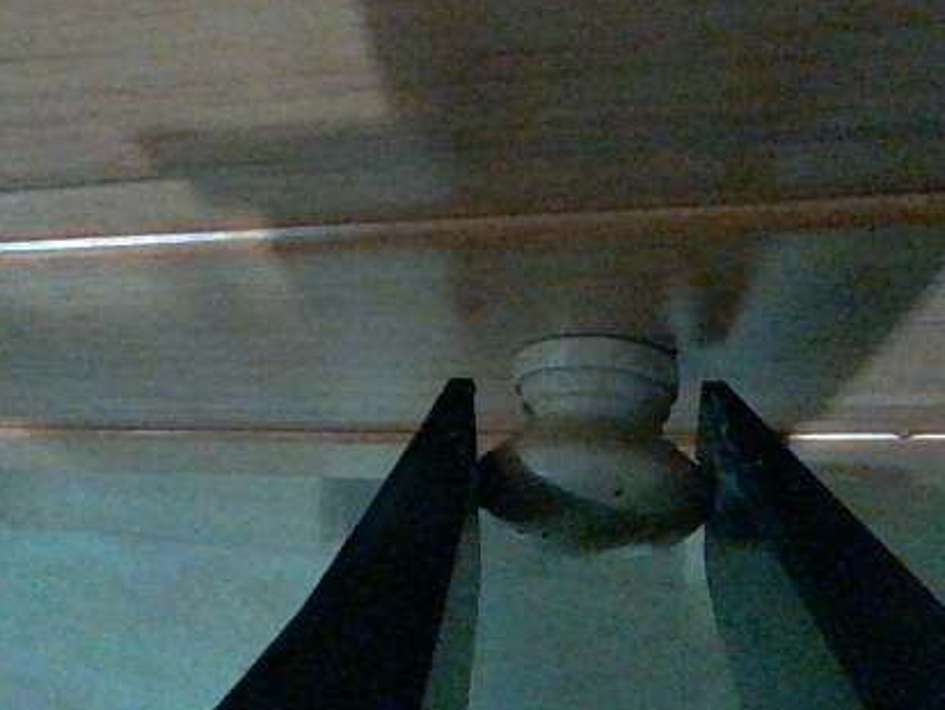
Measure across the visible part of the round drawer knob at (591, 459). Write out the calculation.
True size ≈ 2.1 cm
Edge pixels: (591, 335), (591, 550)
Size in the image = 550 - 335 = 215 px
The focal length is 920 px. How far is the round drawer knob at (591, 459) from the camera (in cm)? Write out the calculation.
Depth = focal length · true size / size in the image = 920 · 2.1 / 215 = 9.0 cm
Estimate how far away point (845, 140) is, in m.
0.07
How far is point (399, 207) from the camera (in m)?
0.08
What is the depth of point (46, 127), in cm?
7.1
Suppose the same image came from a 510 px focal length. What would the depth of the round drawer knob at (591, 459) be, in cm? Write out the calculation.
Depth = focal length · true size / size in the image = 510 · 2.1 / 215 = 5.0 cm
